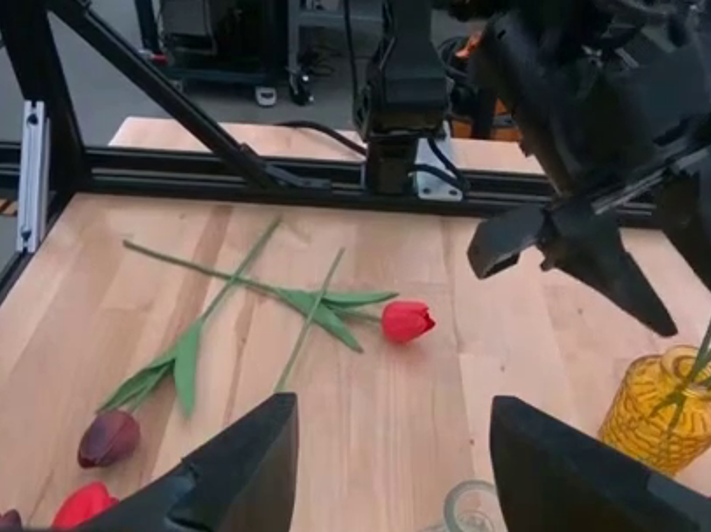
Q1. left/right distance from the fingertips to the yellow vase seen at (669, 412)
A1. right by 205 mm

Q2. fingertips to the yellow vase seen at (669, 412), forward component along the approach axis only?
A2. about 234 mm

